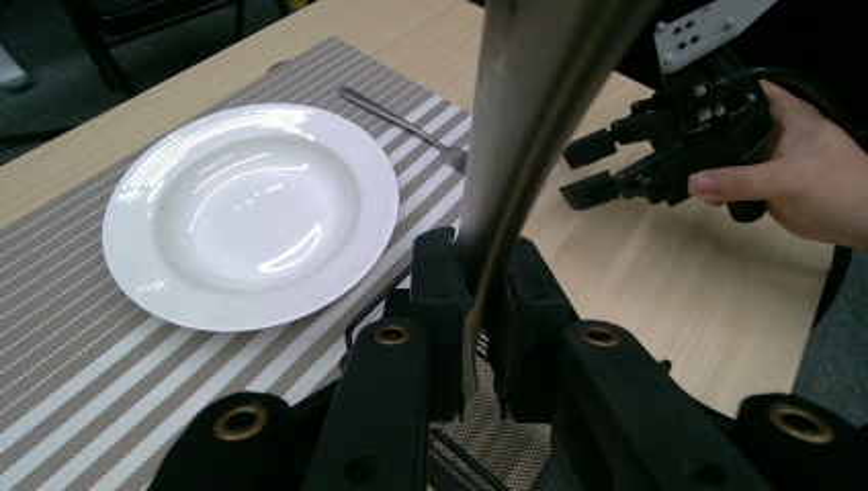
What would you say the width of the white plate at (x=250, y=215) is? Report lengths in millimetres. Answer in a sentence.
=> Measured across, the white plate at (x=250, y=215) comes to 207 millimetres.
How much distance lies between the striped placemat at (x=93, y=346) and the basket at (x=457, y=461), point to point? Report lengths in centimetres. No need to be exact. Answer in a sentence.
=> The 3D distance between the striped placemat at (x=93, y=346) and the basket at (x=457, y=461) comes to 25 centimetres.
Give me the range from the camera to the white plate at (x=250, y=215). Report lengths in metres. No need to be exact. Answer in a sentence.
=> The white plate at (x=250, y=215) lies at roughly 0.35 metres from the camera.
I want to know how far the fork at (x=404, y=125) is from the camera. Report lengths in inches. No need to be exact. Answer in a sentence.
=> From the lens, the fork at (x=404, y=125) is about 17 inches away.
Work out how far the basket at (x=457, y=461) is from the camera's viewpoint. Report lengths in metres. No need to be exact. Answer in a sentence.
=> The camera is separated from the basket at (x=457, y=461) by 0.27 metres.
